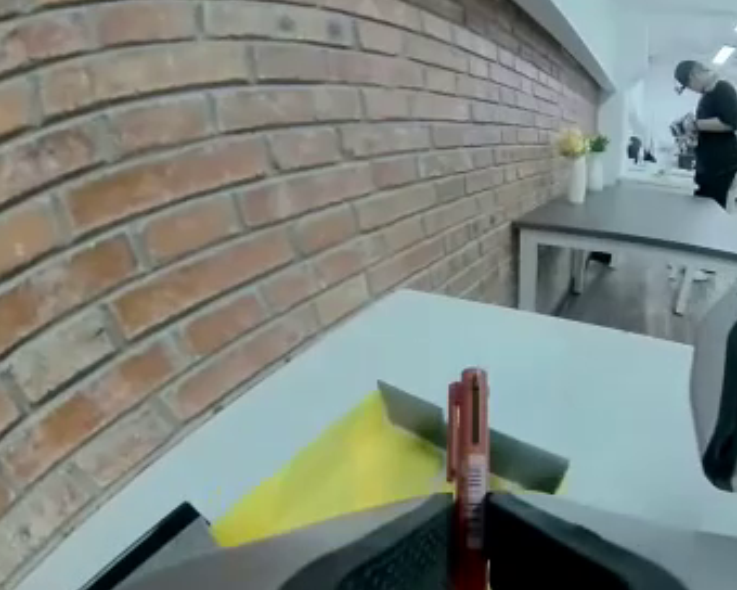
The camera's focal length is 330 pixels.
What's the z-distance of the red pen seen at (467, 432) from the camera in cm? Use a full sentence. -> The camera is separated from the red pen seen at (467, 432) by 10.9 centimeters.
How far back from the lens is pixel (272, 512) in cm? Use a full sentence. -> The camera sees pixel (272, 512) at a depth of 24.0 centimeters.
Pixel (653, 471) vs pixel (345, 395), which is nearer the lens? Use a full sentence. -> Looking at pixel (653, 471) and pixel (345, 395), the camera sits closer to pixel (653, 471).
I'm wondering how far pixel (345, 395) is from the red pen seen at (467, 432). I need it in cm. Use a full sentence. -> The red pen seen at (467, 432) and pixel (345, 395) are 29.3 centimeters apart.
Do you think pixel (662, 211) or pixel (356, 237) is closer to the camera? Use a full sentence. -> Of pixel (662, 211) and pixel (356, 237), the shallower in depth is pixel (356, 237).
